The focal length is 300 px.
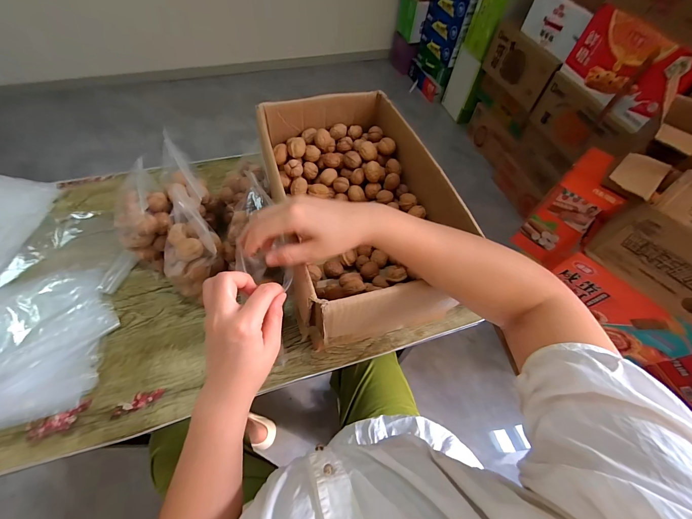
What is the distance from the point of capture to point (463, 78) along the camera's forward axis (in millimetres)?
2044

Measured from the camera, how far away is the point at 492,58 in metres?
1.688

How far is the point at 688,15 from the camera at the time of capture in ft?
3.198

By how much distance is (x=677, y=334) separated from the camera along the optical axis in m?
0.659

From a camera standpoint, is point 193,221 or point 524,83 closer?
point 193,221

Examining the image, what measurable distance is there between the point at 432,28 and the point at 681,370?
2385 mm

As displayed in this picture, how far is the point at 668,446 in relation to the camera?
0.188 meters

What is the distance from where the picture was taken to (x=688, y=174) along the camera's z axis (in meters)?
0.533

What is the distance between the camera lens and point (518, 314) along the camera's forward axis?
0.315m

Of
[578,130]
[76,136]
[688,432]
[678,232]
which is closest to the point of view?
[688,432]

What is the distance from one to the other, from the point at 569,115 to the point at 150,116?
8.045 ft

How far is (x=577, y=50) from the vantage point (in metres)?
1.303

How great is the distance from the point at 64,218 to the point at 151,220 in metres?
0.290

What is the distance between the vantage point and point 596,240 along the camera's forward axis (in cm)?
73.4

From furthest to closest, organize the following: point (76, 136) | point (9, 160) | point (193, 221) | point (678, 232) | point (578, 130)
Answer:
point (76, 136), point (9, 160), point (578, 130), point (678, 232), point (193, 221)

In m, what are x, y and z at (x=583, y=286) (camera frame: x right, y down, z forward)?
(0.606, 0.068, 0.765)

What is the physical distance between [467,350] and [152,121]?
7.830 ft

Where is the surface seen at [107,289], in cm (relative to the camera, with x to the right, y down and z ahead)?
(-41.1, 5.1, 51.7)

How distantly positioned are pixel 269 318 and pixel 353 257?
266 millimetres

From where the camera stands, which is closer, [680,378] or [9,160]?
[680,378]

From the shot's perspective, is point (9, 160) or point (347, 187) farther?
point (9, 160)

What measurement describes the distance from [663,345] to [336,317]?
0.832 m

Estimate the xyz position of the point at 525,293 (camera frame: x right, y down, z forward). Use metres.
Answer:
(0.185, 0.035, 0.309)
